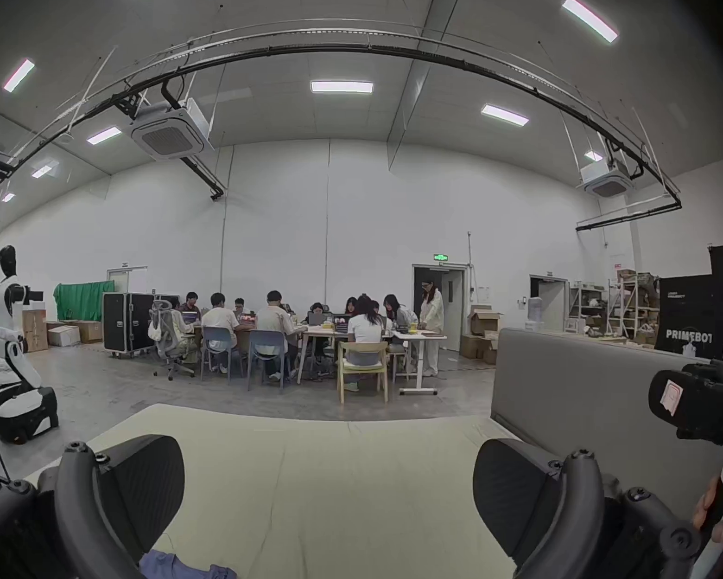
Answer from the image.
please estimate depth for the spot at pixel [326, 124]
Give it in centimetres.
roughly 564 cm
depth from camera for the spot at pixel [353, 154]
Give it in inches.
roughly 250 in
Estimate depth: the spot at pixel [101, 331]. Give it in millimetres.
roughly 4575 mm
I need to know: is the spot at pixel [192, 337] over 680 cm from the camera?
no
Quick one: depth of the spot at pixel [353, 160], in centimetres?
roughly 634 cm
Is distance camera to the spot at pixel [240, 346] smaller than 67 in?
no
